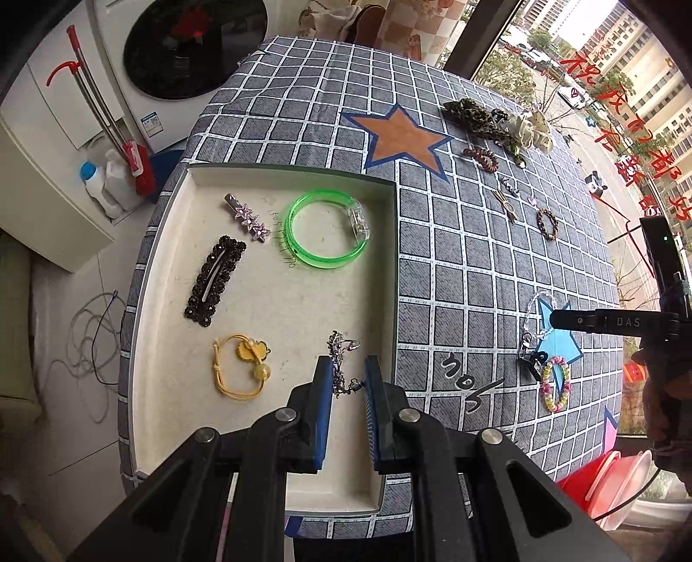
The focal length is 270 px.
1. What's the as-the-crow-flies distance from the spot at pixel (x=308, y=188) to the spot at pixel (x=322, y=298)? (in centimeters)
11.1 cm
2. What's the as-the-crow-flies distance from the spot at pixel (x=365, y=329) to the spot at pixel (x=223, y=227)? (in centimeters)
16.3 cm
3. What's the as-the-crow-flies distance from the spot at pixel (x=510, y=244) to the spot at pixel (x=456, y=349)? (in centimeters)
16.4 cm
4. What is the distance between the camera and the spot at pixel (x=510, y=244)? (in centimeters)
29.2 cm
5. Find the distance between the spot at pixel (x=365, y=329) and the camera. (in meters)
0.228 m
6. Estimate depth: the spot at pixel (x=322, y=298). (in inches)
9.0 in
